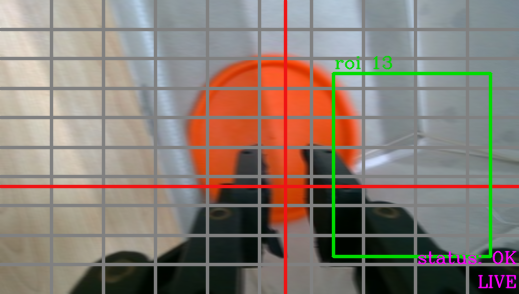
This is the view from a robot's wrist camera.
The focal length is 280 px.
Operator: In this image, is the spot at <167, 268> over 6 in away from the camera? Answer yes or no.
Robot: no
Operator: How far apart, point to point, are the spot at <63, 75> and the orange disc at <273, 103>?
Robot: about 7.0 in
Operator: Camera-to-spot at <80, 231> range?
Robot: about 9.8 in
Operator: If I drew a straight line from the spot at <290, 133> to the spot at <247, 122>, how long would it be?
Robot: about 1.7 in
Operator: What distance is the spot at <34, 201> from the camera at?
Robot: about 9.3 in
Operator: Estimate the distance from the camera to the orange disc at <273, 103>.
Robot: about 10.6 in
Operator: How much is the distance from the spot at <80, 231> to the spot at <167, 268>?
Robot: about 9.3 in
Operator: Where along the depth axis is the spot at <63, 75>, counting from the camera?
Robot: about 8.9 in
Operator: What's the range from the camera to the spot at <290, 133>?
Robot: about 10.9 in
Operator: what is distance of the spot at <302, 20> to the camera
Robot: about 10.7 in
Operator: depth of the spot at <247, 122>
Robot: about 10.5 in
